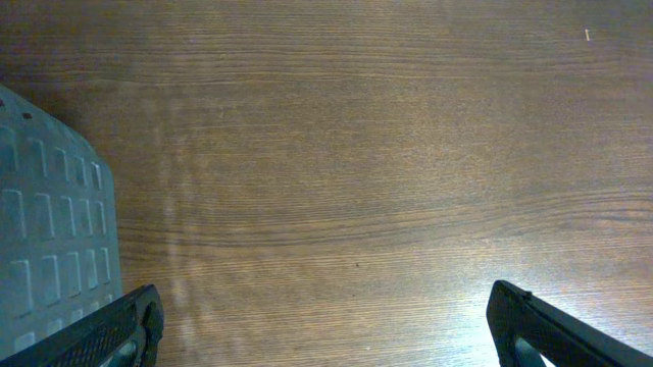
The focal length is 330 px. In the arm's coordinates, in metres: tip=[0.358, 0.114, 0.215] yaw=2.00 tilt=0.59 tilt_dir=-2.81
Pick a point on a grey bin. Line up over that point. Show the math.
Grey bin: pixel (59, 265)
Where the gripper would land: (311, 250)
Gap right in the image ≈ -0.165 m
Gap up in the image ≈ -0.005 m
Image right, in the arm's axes = (cos(yaw), sin(yaw)) = (cos(2.00), sin(2.00)) = (-0.416, 0.909)
Image up, in the arm's axes = (-sin(yaw), cos(yaw)) = (-0.909, -0.416)
Move = gap right · image right + gap up · image up = -0.165 · (-0.416, 0.909) + (-0.005) · (-0.909, -0.416) = (0.073, -0.148) m
Target = tip + move = (0.358, 0.114) + (0.073, -0.148) = (0.431, -0.034) m
Distance to move = √(0.073² + (-0.148)²) = 0.165 m
Already lined up (within 0.02 m)? 0.165 ≥ 0.02, so no
